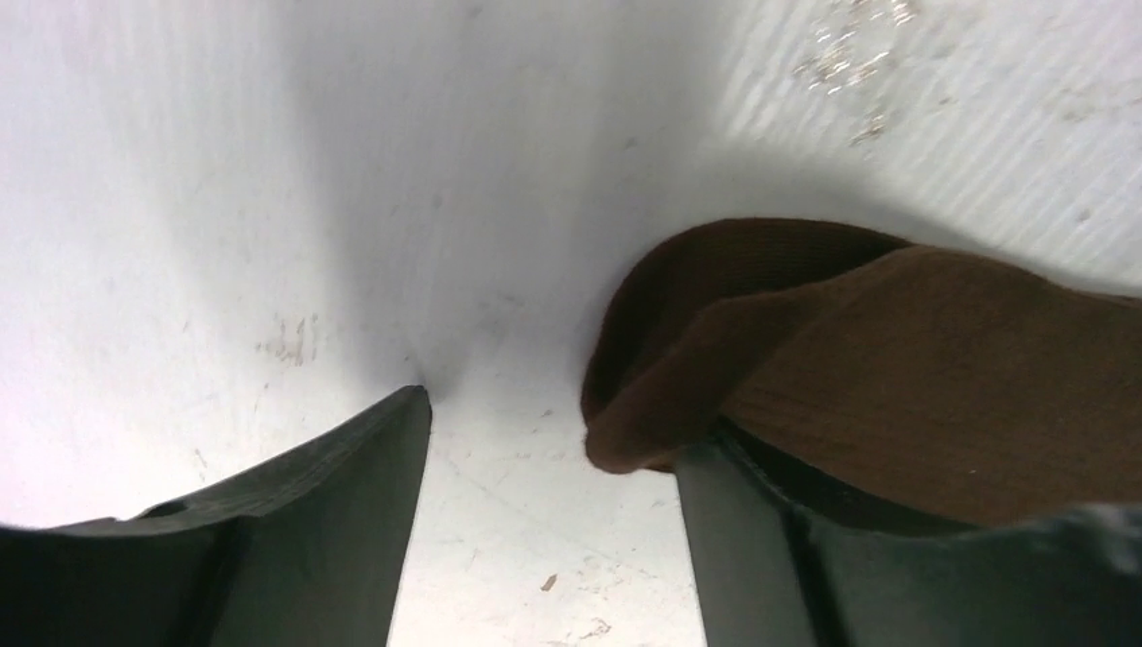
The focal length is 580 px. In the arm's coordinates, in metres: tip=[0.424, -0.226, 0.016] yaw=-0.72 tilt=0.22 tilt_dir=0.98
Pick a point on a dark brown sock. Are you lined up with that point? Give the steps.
Dark brown sock: at (937, 374)
Where the gripper would land: (548, 392)
Offset right in the picture ≈ 0.092 m
Offset up in the picture ≈ 0.013 m
Picture right, in the arm's axes = (cos(yaw), sin(yaw)) = (cos(-0.72), sin(-0.72)) = (0.752, -0.659)
Picture up, in the arm's axes = (-sin(yaw), cos(yaw)) = (0.659, 0.752)
Move = offset right × picture right + offset up × picture up = 0.092 × (0.752, -0.659) + 0.013 × (0.659, 0.752) = (0.078, -0.051) m
Goal = tip + move = (0.424, -0.226) + (0.078, -0.051) = (0.502, -0.277) m
Distance to move = √(0.078² + (-0.051)²) = 0.093 m
Lined up (within 0.02 m)? 0.093 ≥ 0.02, so no
